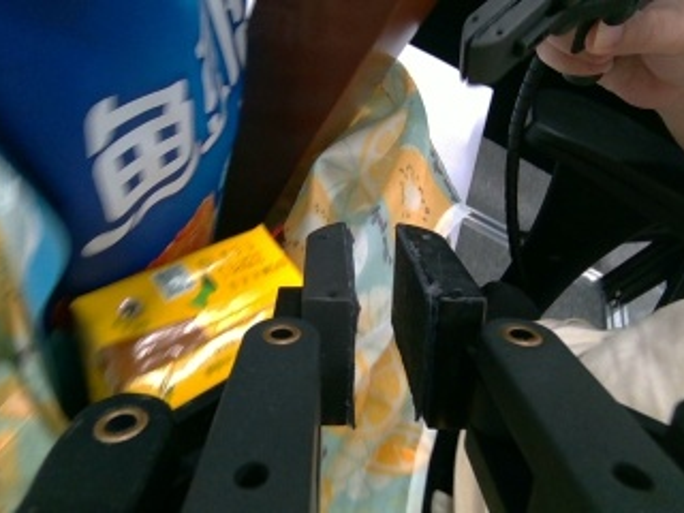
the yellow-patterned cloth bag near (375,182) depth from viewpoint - 197 millimetres
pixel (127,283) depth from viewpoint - 127 millimetres
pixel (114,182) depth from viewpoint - 103 millimetres
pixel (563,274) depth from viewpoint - 485 millimetres
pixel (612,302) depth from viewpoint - 1525 millimetres
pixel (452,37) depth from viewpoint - 546 millimetres
